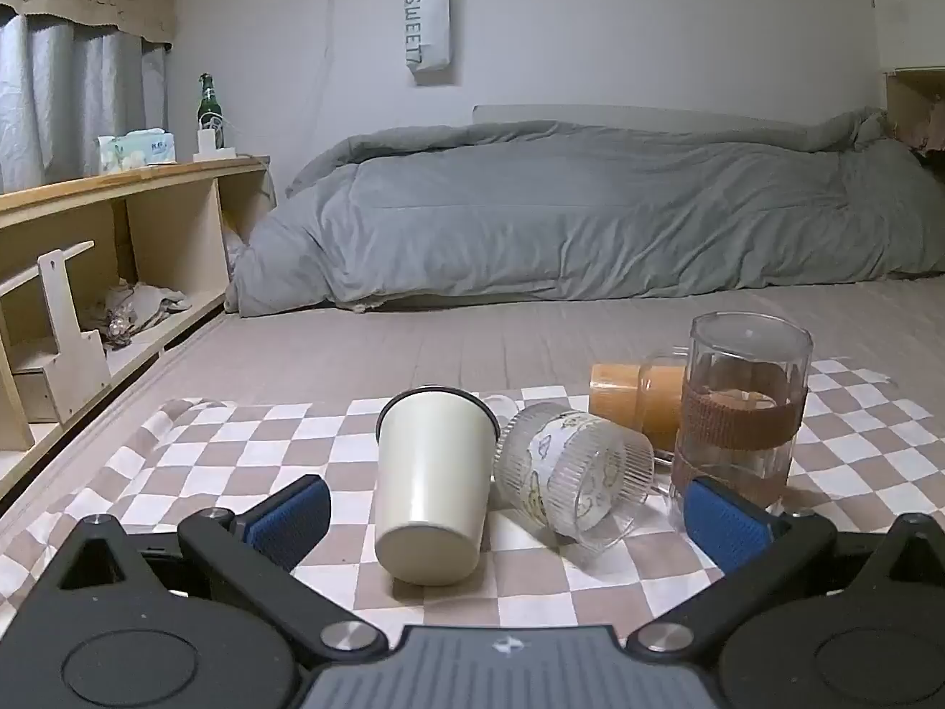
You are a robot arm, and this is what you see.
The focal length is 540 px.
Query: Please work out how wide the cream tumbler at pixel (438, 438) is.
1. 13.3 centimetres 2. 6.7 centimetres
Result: 2
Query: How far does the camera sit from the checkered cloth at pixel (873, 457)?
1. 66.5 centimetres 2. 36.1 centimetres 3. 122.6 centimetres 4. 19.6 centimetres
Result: 2
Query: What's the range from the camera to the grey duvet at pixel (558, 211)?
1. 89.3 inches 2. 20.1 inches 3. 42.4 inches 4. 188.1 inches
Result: 3
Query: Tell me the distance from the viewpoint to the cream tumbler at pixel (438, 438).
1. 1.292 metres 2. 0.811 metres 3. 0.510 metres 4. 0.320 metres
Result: 4
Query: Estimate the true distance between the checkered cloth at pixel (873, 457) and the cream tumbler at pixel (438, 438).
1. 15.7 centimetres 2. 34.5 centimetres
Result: 2
